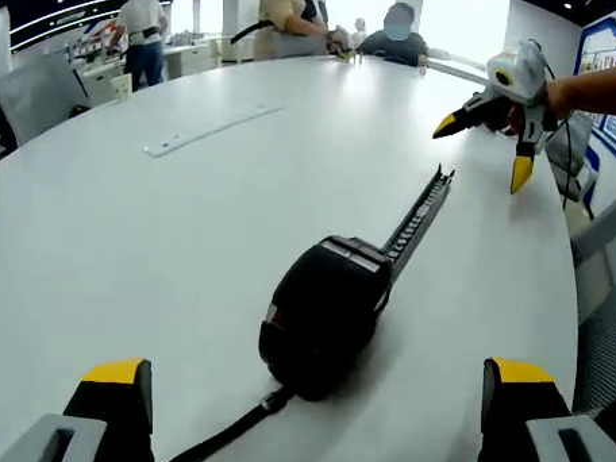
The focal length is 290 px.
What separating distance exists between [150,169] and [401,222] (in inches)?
14.39

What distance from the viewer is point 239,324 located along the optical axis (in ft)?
0.673

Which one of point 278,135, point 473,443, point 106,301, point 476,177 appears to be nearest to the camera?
point 473,443

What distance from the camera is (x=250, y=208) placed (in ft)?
1.024

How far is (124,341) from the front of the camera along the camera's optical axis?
0.183 metres

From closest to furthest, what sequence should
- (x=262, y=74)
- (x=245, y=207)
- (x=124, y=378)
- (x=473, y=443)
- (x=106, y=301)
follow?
(x=124, y=378) → (x=473, y=443) → (x=106, y=301) → (x=245, y=207) → (x=262, y=74)

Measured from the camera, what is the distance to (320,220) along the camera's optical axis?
30.0 cm

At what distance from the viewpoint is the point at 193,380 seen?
0.168 m

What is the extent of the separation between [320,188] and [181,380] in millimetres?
262

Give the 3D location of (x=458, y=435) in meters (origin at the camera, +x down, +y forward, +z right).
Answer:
(0.140, 0.135, 0.099)

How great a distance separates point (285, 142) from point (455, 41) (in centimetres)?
421.1

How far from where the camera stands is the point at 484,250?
0.270 meters

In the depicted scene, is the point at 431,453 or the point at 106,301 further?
the point at 106,301

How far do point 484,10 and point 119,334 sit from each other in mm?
4684

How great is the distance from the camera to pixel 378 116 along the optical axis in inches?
22.98

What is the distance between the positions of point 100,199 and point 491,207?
54.9 centimetres

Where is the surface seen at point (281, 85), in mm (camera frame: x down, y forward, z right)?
(-439, 781, -85)

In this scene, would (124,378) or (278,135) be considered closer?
(124,378)

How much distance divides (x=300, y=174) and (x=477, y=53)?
4.278 metres

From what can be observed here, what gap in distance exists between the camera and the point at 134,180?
359 mm

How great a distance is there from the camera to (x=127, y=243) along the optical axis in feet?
0.865

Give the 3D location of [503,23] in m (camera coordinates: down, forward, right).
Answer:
(-2.902, 2.436, 2.656)

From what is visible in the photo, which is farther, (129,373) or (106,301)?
(106,301)
